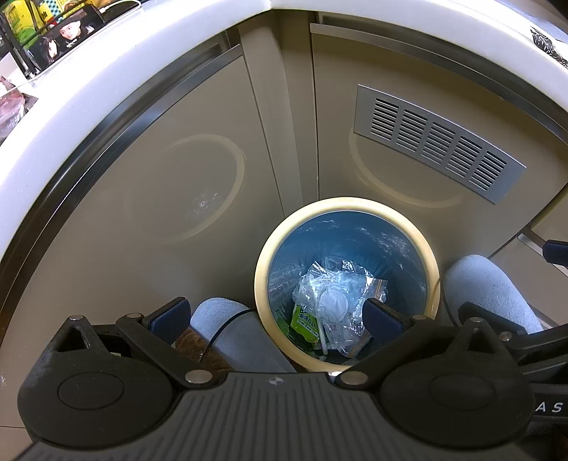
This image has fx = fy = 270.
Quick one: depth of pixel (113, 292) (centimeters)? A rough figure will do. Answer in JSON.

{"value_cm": 24}

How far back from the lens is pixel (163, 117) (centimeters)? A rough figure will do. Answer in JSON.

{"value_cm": 20}

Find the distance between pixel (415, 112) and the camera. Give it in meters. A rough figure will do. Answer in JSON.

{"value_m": 0.25}

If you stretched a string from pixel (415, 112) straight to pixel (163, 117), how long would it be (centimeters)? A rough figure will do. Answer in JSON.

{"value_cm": 27}

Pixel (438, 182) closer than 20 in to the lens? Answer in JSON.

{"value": true}

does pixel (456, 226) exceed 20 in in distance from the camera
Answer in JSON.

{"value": false}

